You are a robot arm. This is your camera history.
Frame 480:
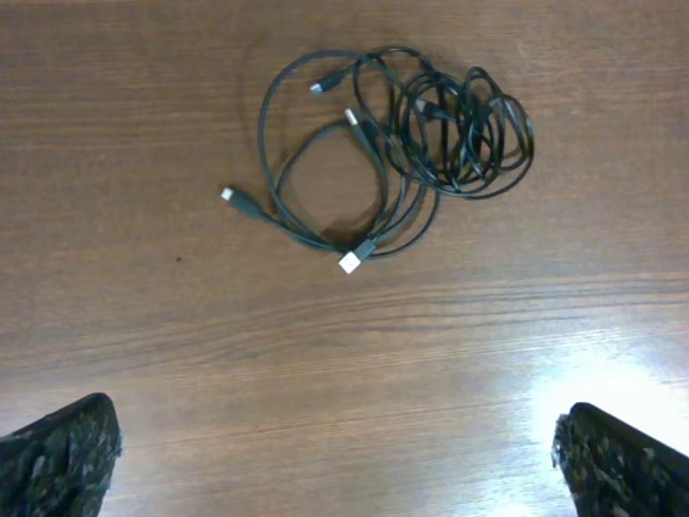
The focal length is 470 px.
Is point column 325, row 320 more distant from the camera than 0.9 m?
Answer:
no
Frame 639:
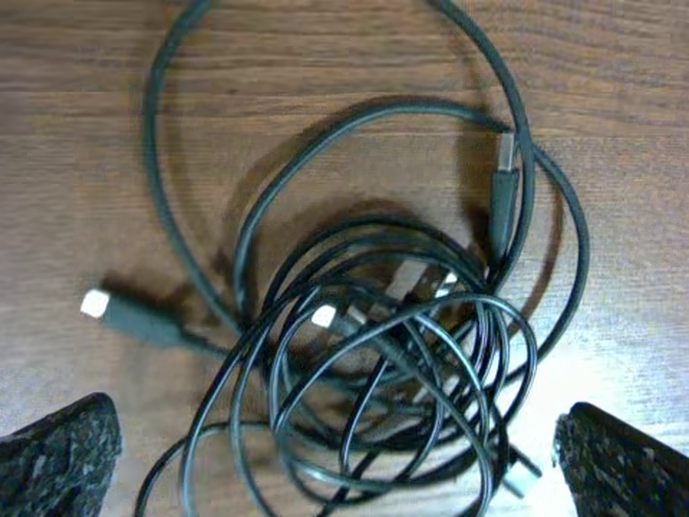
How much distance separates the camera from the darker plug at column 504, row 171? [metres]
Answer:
roughly 0.164 m
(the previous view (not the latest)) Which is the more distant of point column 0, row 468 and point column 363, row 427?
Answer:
point column 363, row 427
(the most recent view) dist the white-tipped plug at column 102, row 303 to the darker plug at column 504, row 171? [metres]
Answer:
roughly 0.143 m
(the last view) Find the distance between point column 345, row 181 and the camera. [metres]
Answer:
roughly 0.162 m
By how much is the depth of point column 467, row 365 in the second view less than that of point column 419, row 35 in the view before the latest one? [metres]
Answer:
0.204 m
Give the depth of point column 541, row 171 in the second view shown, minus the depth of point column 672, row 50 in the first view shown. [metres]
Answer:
-0.209 m
